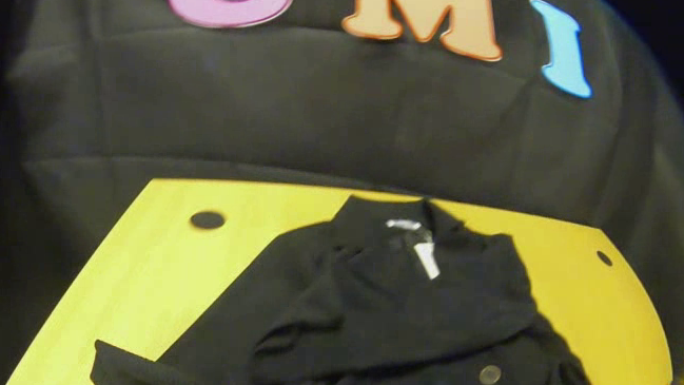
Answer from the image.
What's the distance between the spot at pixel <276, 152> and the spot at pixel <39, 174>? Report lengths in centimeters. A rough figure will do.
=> 57
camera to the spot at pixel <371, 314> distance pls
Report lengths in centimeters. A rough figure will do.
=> 30
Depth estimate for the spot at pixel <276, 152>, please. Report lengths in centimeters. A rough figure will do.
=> 69
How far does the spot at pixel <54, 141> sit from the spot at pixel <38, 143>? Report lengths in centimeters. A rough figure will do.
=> 5
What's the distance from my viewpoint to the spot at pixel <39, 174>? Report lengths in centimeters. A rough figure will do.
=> 54
